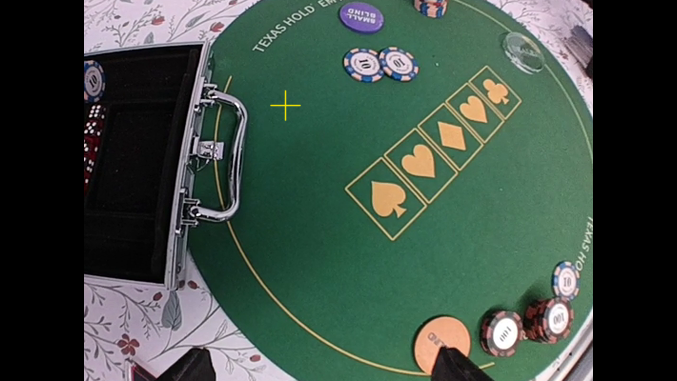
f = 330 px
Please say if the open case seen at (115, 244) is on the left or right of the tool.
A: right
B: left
B
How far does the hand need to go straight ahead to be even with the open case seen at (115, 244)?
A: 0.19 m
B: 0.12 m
B
